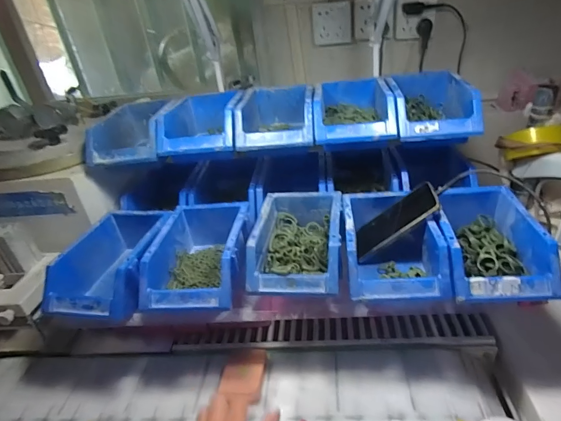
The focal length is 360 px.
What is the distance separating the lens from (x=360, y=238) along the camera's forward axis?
0.561 meters

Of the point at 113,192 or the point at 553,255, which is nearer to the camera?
the point at 553,255

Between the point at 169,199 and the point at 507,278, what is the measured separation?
60.8 centimetres

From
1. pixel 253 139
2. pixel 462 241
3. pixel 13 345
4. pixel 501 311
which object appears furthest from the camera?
pixel 501 311

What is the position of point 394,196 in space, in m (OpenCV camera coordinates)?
(0.175, -0.022, 0.544)

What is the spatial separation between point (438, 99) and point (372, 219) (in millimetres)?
276

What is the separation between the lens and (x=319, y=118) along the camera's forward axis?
0.545 meters

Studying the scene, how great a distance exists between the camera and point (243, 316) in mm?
488

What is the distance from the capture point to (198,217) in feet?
1.974

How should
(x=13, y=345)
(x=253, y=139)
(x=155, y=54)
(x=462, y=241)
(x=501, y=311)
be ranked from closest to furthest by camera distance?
(x=462, y=241) < (x=253, y=139) < (x=13, y=345) < (x=501, y=311) < (x=155, y=54)

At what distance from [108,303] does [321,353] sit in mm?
303

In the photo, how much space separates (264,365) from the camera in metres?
0.515

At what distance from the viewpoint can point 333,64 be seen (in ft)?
2.860

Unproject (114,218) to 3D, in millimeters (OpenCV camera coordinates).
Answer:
(-270, 13, 607)

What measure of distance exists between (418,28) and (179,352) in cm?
80.8

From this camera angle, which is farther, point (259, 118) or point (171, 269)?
point (259, 118)

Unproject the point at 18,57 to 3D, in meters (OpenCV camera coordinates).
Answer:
(-0.679, -0.398, 0.970)

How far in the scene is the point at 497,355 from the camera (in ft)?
1.671

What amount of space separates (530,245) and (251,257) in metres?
0.361

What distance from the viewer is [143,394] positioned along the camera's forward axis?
0.519m

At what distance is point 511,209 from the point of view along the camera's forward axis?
19.07 inches

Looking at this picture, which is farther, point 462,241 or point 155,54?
point 155,54

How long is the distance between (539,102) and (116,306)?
2.317 ft
